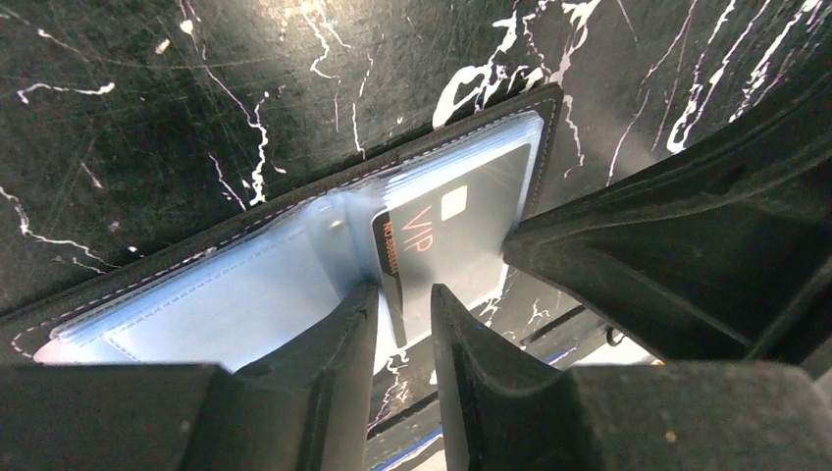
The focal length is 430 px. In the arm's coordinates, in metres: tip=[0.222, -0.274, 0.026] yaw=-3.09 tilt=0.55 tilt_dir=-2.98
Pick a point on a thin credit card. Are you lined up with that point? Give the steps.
Thin credit card: at (441, 235)
Spot straight below the gripper: (401, 290)
Error right in the image ≈ 0.013 m
Error up in the image ≈ 0.022 m
Image right, in the arm's axes = (cos(yaw), sin(yaw)) = (cos(-3.09), sin(-3.09)) = (-0.999, -0.052)
Image up, in the arm's axes = (-sin(yaw), cos(yaw)) = (0.052, -0.999)
Move = error right * image right + error up * image up = 0.013 * (-0.999, -0.052) + 0.022 * (0.052, -0.999) = (-0.012, -0.023) m
Target = tip + move = (0.222, -0.274) + (-0.012, -0.023) = (0.210, -0.297) m
Distance to move = sqrt((-0.012)^2 + (-0.023)^2) = 0.026 m
Lined up (within 0.02 m)? 0.026 >= 0.02, so no
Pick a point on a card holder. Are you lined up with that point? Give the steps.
Card holder: at (215, 313)
Spot straight below the gripper: (401, 290)
Error right in the image ≈ -0.056 m
Error up in the image ≈ 0.028 m (as if seen from straight overhead; perspective puts the point's pixel below the landing spot)
Image right, in the arm's axes = (cos(yaw), sin(yaw)) = (cos(-3.09), sin(-3.09)) = (-0.999, -0.052)
Image up, in the arm's axes = (-sin(yaw), cos(yaw)) = (0.052, -0.999)
Move = error right * image right + error up * image up = -0.056 * (-0.999, -0.052) + 0.028 * (0.052, -0.999) = (0.057, -0.025) m
Target = tip + move = (0.222, -0.274) + (0.057, -0.025) = (0.279, -0.299) m
Distance to move = sqrt(0.057^2 + (-0.025)^2) = 0.062 m
Lined up (within 0.02 m)? 0.062 >= 0.02, so no
